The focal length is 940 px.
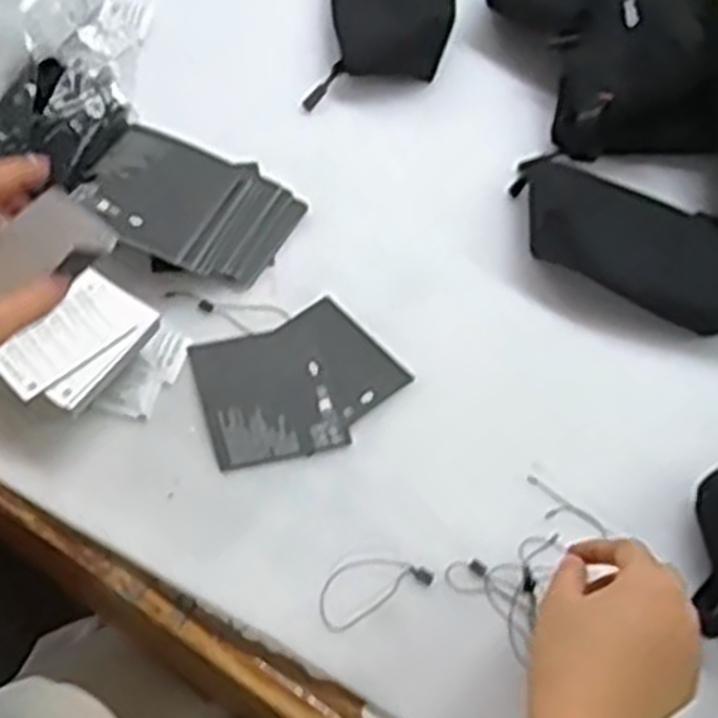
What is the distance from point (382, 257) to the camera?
720 millimetres

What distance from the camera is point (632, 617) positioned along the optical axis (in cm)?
46.2

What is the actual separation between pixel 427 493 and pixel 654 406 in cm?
17.4

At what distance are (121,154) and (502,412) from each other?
12.85 inches

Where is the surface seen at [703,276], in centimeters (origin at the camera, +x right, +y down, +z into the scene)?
(23.2, -5.1, 71.6)

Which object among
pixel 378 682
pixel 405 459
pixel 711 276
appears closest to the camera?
pixel 378 682

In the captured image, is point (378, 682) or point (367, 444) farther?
point (367, 444)

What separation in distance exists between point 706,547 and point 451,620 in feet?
0.541

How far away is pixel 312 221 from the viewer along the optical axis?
2.384 ft

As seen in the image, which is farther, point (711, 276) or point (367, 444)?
point (711, 276)

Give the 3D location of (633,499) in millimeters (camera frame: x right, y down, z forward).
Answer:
(171, 93, 631)

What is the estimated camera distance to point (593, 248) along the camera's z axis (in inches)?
28.55

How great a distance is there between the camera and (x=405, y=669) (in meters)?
0.548

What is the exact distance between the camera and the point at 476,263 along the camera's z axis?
28.71 inches

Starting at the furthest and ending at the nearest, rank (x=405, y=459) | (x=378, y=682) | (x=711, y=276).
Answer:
1. (x=711, y=276)
2. (x=405, y=459)
3. (x=378, y=682)

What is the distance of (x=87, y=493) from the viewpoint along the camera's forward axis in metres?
0.570

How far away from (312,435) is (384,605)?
12.1 centimetres

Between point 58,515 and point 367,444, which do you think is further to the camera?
point 367,444

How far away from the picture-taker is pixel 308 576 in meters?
0.563

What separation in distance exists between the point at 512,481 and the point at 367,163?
28.4 centimetres

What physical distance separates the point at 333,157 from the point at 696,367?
0.305m

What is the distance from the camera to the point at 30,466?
580mm

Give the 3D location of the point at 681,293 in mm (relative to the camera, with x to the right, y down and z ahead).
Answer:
(219, -40, 721)
